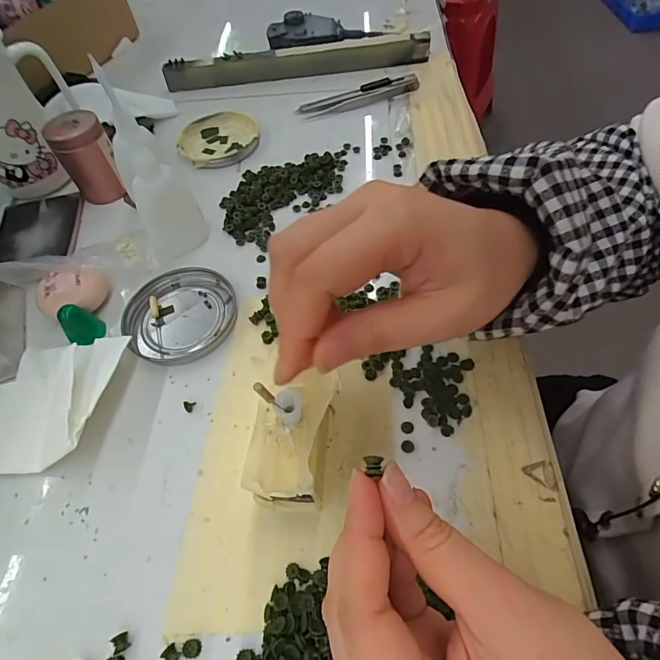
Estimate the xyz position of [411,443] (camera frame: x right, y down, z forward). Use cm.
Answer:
(4.6, 6.4, 24.3)

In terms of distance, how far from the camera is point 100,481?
9.80 inches

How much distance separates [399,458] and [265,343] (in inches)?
4.51

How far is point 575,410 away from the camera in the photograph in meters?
0.40

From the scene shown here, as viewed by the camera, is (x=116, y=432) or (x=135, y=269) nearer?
(x=116, y=432)

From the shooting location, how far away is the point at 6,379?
287 mm

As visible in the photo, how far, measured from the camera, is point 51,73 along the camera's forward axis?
367 mm

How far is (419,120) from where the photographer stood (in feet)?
1.35

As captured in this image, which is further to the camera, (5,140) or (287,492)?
(5,140)

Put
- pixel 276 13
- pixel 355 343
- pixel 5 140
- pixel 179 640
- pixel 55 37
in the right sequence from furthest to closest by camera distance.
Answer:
pixel 276 13 > pixel 55 37 > pixel 5 140 > pixel 179 640 > pixel 355 343

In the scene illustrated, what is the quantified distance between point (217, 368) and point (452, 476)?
15.8cm

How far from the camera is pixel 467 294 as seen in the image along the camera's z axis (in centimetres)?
17.0

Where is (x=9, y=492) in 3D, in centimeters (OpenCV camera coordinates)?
(-18.5, 9.4, 24.8)

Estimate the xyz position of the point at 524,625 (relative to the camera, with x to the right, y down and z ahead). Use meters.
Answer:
(0.059, 0.089, 0.129)

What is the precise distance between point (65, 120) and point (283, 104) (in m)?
0.21

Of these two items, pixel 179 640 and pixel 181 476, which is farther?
pixel 181 476

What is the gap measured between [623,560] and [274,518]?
0.694 feet

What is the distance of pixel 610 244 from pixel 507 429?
4.40 inches

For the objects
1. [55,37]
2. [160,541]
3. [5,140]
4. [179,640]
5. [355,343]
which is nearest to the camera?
[355,343]

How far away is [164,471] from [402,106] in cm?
40.1

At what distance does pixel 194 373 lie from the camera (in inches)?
11.12

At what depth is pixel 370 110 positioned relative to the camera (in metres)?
0.44

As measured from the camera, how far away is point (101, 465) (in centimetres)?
25.3
